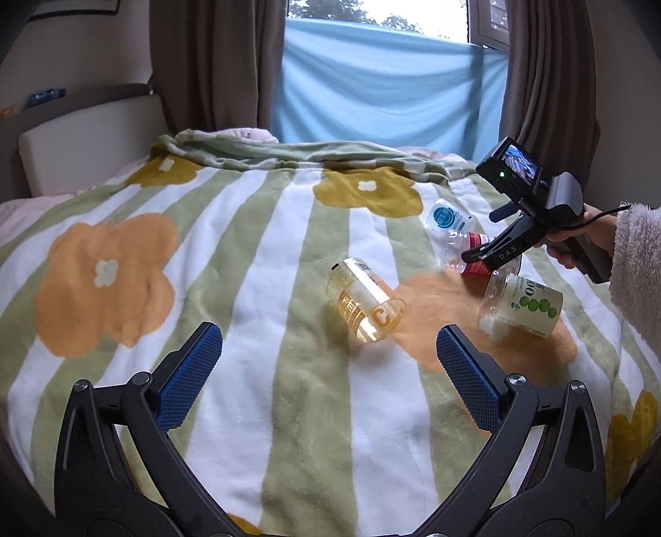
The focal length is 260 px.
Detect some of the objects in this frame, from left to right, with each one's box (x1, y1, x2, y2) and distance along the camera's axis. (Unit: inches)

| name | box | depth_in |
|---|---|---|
| light blue cloth | [271, 19, 508, 160] | 35.6 |
| clear yellow plastic bottle | [326, 258, 406, 342] | 9.2 |
| bottle with blue label | [426, 199, 475, 233] | 16.0 |
| bottle with red label | [428, 229, 521, 276] | 16.2 |
| bottle with green label | [478, 271, 563, 342] | 9.6 |

